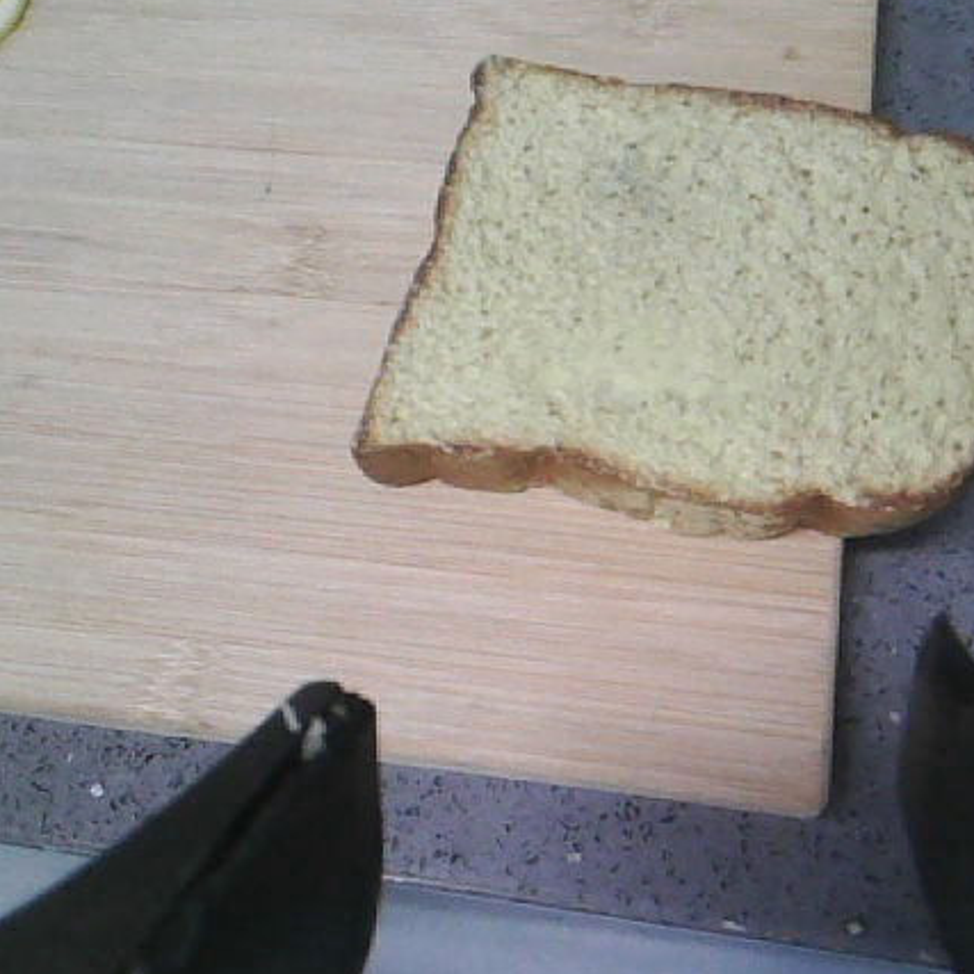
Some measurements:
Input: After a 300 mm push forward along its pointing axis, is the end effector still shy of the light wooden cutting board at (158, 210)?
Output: no
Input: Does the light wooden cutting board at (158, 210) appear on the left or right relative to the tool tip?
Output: left
